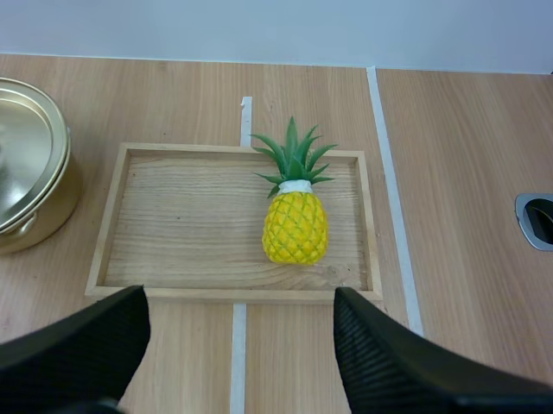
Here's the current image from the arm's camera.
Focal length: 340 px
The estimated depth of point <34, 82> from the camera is 41.3 cm.
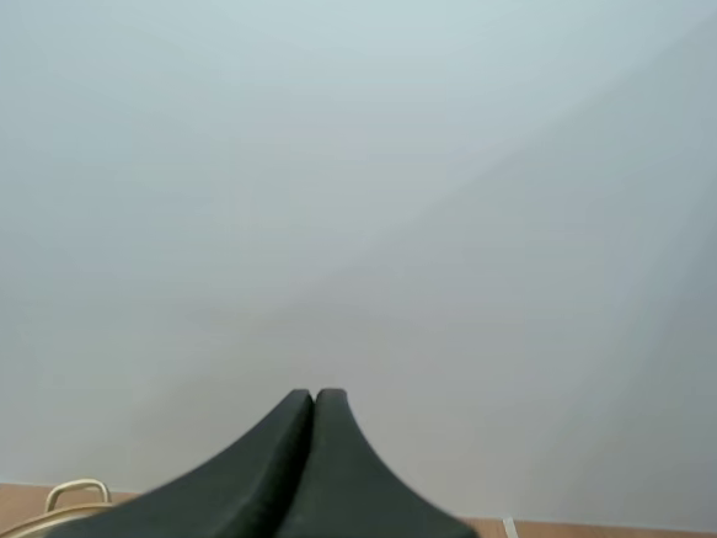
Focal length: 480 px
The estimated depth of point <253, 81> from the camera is 45.8 cm.
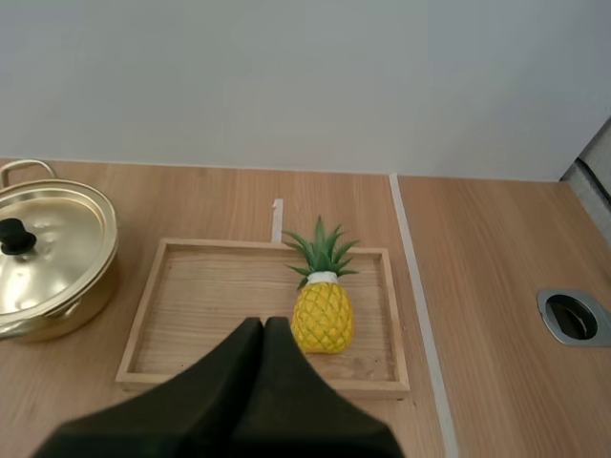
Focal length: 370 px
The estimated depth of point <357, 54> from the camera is 40.3 cm.
